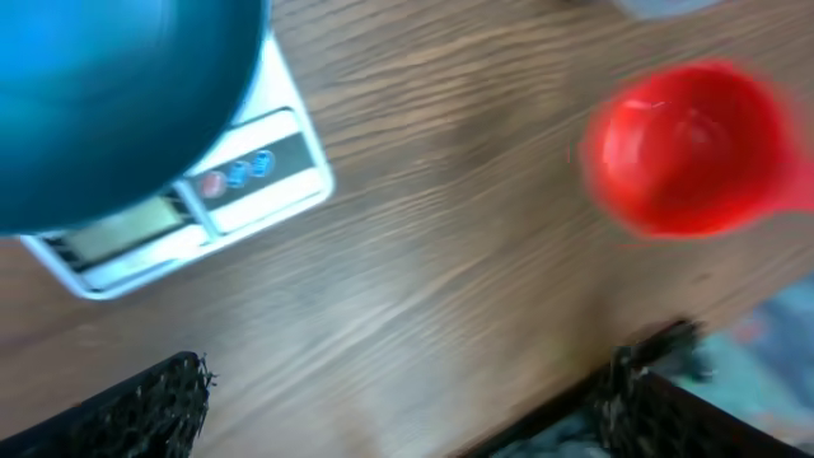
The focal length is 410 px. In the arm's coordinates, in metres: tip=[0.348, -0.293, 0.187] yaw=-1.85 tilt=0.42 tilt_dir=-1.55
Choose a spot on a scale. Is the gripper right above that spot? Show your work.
Scale: pixel (261, 178)
Where the gripper would land: (291, 196)
Error right in the picture ≈ -0.016 m
Error up in the picture ≈ 0.012 m
Picture right, in the arm's axes = (cos(yaw), sin(yaw)) = (cos(-1.85), sin(-1.85)) = (-0.276, -0.961)
Picture up, in the arm's axes = (-sin(yaw), cos(yaw)) = (0.961, -0.276)
Move = error right · picture right + error up · picture up = -0.016 · (-0.276, -0.961) + 0.012 · (0.961, -0.276) = (0.016, 0.012) m
New position = tip + move = (0.348, -0.293) + (0.016, 0.012) = (0.364, -0.281) m
Length of the move = √(0.016² + 0.012²) = 0.02000 m
Lined up (within 0.02 m)? 0.02000 ≥ 0.02, so no
